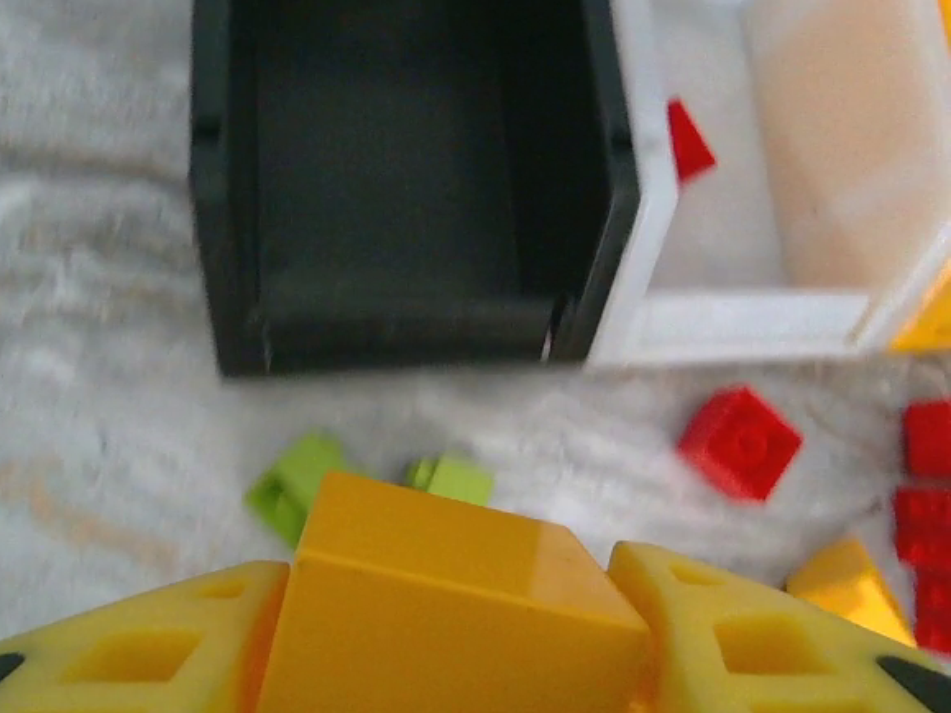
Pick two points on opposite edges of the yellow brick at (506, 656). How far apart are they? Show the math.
Real size ≈ 3.4 cm
Opposite edges: (285, 605), (634, 686)
Size in pixels = √((634 − 285)² + (686 − 605)²) = 358 px
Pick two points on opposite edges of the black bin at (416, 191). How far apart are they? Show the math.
Real size ≈ 11.9 cm
Opposite edges: (191, 164), (633, 164)
Size in pixels = 633 − 191 = 442 px
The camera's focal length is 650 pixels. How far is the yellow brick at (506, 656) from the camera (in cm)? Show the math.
Distance = focal length × real size / size in pixels = 650 × 3.4 / 358 = 6.2 cm
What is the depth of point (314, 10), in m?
0.256
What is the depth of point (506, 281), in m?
0.250
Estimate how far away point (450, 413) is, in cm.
23.9
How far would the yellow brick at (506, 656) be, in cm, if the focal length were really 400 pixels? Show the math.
Distance = focal length × real size / size in pixels = 400 × 3.4 / 358 = 3.8 cm
